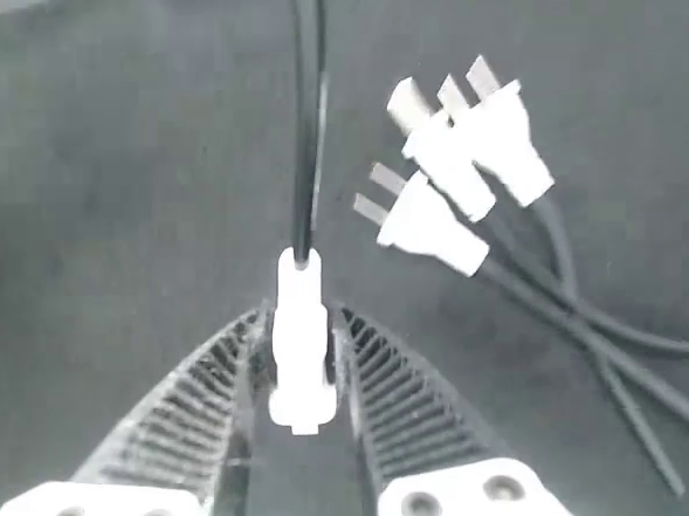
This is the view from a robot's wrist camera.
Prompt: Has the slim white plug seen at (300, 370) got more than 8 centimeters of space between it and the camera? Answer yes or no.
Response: Yes.

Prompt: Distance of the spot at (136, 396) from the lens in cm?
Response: 19.6 centimeters.

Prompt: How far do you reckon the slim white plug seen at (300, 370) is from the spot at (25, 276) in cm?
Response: 12.6 centimeters.

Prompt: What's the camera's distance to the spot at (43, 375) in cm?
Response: 19.5 centimeters.

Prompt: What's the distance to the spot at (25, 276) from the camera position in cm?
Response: 19.0 centimeters.

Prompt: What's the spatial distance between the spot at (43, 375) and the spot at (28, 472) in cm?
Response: 3.8 centimeters.

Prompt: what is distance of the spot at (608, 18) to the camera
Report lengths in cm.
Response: 18.1 centimeters.

